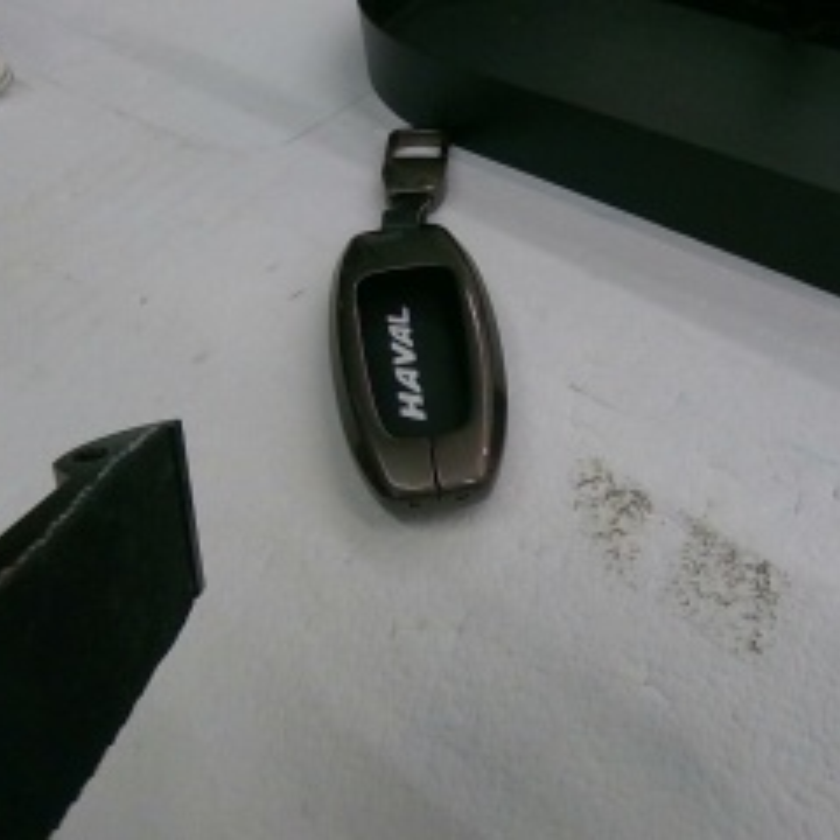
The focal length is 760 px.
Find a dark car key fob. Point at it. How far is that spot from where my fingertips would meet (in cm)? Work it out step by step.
Where the fingertips would meet: at (528, 463), depth ≈ 11.2 cm
Dark car key fob: at (414, 341), depth ≈ 18.6 cm
Ahead = object depth - fingertip depth = 18.6 - 11.2 = 7.4 cm
Right of the fingertips ≈ -2.2 cm
Down from the fingertips ≈ -2.6 cm
Straight-line distance = √(ahead² + right² + down²) = √(7.4² + (-2.2)² + (-2.6)²) = 8.1 cm
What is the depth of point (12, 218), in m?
0.244
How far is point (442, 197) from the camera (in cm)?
24.1
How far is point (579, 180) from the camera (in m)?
0.238
